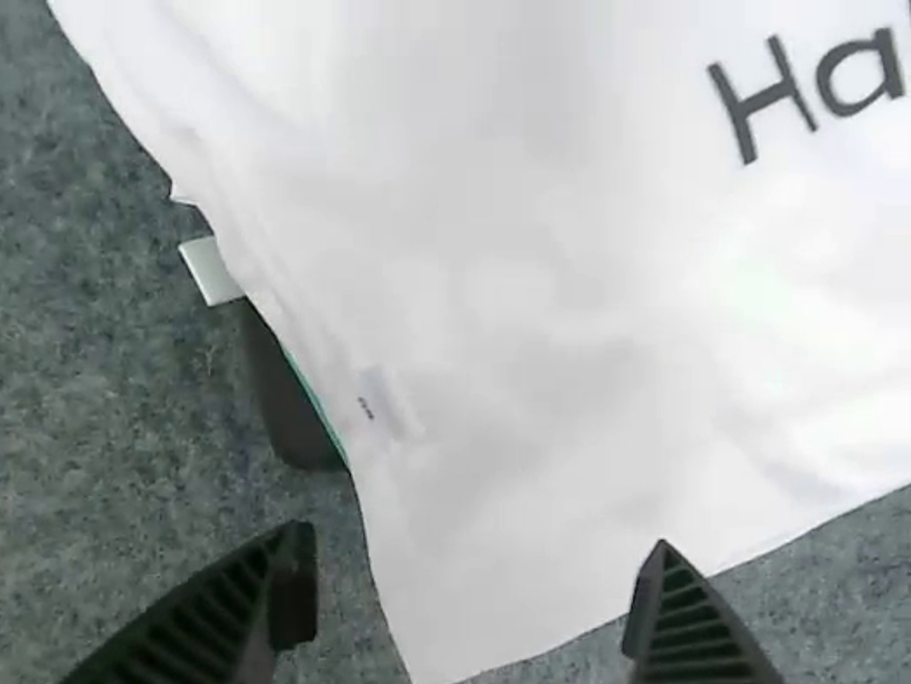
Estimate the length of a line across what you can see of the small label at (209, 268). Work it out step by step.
Real size: about 1.4 cm
Endpoints: (195, 241), (227, 303)
Size in pixels = sqrt((227 - 195)^2 + (303 - 241)^2) = 70 px
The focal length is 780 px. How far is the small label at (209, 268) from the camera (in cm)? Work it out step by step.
Depth = focal length * real size / size in pixels = 780 * 1.4 / 70 = 15.6 cm
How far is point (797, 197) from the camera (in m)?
0.144
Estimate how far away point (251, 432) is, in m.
0.193
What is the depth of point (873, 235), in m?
0.146
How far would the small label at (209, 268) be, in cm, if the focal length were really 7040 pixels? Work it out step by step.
Depth = focal length * real size / size in pixels = 7040 * 1.4 / 70 = 140.8 cm
